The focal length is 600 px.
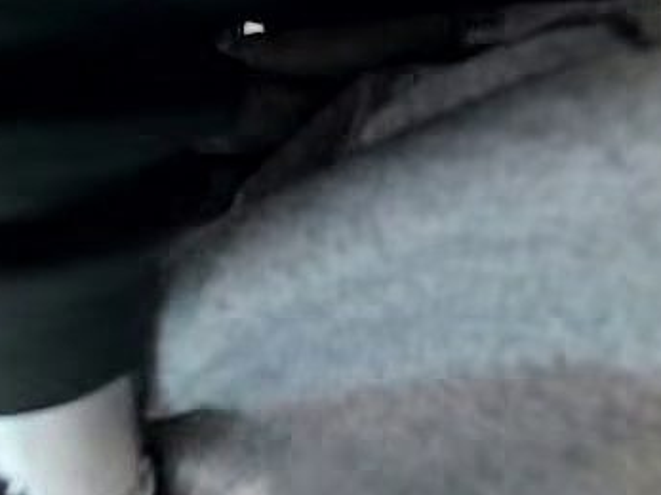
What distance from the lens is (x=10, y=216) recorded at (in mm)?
97

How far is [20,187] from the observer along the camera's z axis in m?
0.084

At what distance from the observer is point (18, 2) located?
0.311ft

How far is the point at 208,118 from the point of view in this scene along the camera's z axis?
0.402 ft

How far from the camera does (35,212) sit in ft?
0.308
